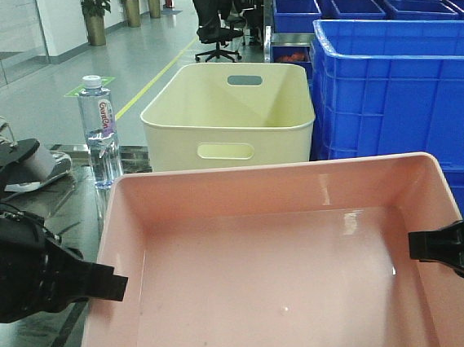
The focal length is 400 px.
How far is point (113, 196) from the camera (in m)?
0.390
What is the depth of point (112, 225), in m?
0.376
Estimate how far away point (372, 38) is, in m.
0.796
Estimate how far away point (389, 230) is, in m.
0.462
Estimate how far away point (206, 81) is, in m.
0.875
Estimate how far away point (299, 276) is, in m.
0.435
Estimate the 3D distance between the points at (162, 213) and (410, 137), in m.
0.353
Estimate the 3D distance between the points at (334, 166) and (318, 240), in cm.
10.1
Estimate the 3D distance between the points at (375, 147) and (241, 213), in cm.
22.3
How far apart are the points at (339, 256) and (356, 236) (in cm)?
3.2
